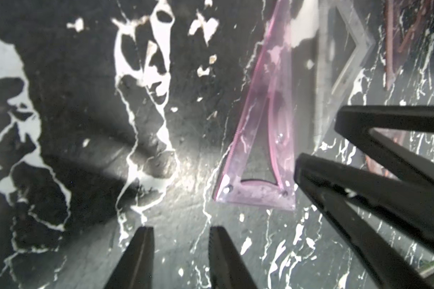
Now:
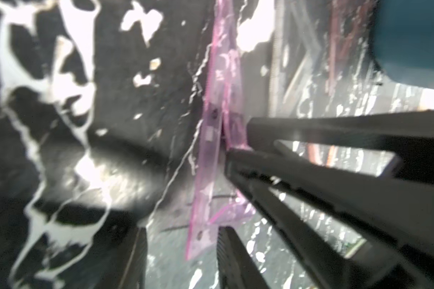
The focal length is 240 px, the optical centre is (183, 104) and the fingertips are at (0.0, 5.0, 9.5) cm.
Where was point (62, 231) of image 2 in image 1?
[147, 179]
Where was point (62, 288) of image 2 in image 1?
[145, 221]
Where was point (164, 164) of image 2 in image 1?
[219, 140]
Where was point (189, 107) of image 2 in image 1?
[240, 94]
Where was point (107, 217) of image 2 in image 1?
[176, 174]
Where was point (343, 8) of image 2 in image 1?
[400, 0]
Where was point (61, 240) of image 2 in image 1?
[146, 185]
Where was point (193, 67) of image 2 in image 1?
[244, 61]
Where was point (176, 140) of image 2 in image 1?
[229, 120]
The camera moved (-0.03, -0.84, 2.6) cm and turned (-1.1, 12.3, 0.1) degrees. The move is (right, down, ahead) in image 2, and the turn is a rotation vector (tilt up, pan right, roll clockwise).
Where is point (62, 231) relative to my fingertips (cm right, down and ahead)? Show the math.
Same point in image 1: (147, 179)
Lens distortion: small
Without the rotation = (147, 179) rotated by (1.1, -12.3, -0.1) degrees = (92, 178)
Shift in y = 178 - 231 = -53 px
Pixels from centre = 178 - 104 = 74 px
Depth = (focal length * move down - pixels from centre * move ahead) / shift = (240 * (-0.84) - 74 * 2.6) / (-53) = (-201.6 - 192.4) / (-53) = -394 / (-53) = 7.4 cm
Right of the camera ~ -3.7 cm
Down from the camera ~ 3.7 cm
Offset = (right, down, depth) - fingertips = (-3.7, 3.7, 7.4) - (0.0, 5.0, 9.5) = (-3.7, -1.3, -2.1) cm
Between the fingers? no
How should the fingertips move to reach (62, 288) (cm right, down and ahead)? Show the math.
Same point in image 1: (145, 221)
Lens distortion: small
Without the rotation = (145, 221) rotated by (1.1, -12.3, -0.1) degrees = (90, 222)
Shift in y = 222 - 288 = -66 px
Pixels from centre = 222 - 104 = 118 px
Depth = (focal length * move down - pixels from centre * move ahead) / shift = (240 * (-0.84) - 118 * 2.6) / (-66) = (-201.6 - 306.8) / (-66) = -508.4 / (-66) = 7.7 cm
Right of the camera ~ -3.9 cm
Down from the camera ~ 5.6 cm
Offset = (right, down, depth) - fingertips = (-3.9, 5.6, 7.7) - (0.0, 5.0, 9.5) = (-3.9, 0.6, -1.8) cm
Between the fingers? maybe
